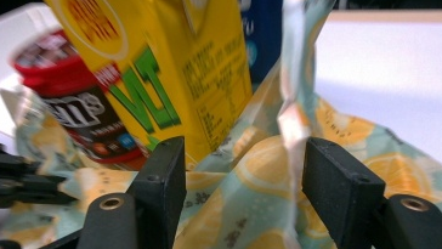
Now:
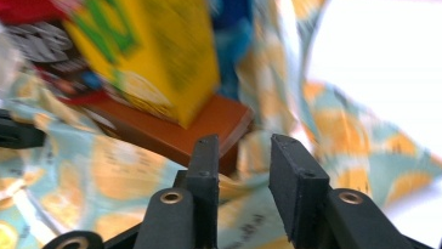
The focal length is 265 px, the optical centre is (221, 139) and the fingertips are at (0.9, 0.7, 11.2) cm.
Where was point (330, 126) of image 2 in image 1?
[385, 171]
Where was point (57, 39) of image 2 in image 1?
[91, 105]
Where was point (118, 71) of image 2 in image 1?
[153, 137]
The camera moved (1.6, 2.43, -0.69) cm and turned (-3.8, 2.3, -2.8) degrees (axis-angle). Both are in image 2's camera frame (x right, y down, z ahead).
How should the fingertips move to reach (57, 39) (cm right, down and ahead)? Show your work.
Match in image 1: (91, 105)
Lens distortion: small
Without the rotation = (91, 105) rotated by (3.8, -2.3, 2.8) degrees = (78, 79)
Parallax in y = 79 − 39 = 40 px
Pixels from centre = 79 − 139 = -60 px
Depth = (focal length × move down − pixels from centre × move ahead) ÷ parallax = (265 × 2.43 − (-60) × (-0.69)) ÷ 40 = (643.95 − 41.4) ÷ 40 = 602.55 ÷ 40 = 15.1 cm
Right of the camera ≈ -9.5 cm
Down from the camera ≈ -5.8 cm
Offset = (right, down, depth) − fingertips = (-9.5, -5.8, 15.1) − (0.9, 0.7, 11.2) = (-10.4, -6.5, 3.9) cm
Between the fingers? no
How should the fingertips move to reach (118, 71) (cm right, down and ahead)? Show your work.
Match in image 1: (153, 137)
Lens distortion: small
Without the rotation = (153, 137) rotated by (3.8, -2.3, 2.8) degrees = (142, 116)
Parallax in y = 116 − 71 = 45 px
Pixels from centre = 116 − 139 = -23 px
Depth = (focal length × move down − pixels from centre × move ahead) ÷ parallax = (265 × 2.43 − (-23) × (-0.69)) ÷ 45 = (643.95 − 15.87) ÷ 45 = 628.08 ÷ 45 = 14.0 cm
Right of the camera = (x − centre x) × depth ÷ focal length = (118 − 221) × 14.0 ÷ 265 = -5.4 cm
Down from the camera = (y − centre y) × depth ÷ focal length = (71 − 139) × 14.0 ÷ 265 = -3.6 cm
Offset = (right, down, depth) − fingertips = (-5.4, -3.6, 14.0) − (0.9, 0.7, 11.2) = (-6.3, -4.3, 2.8) cm
Between the fingers? no
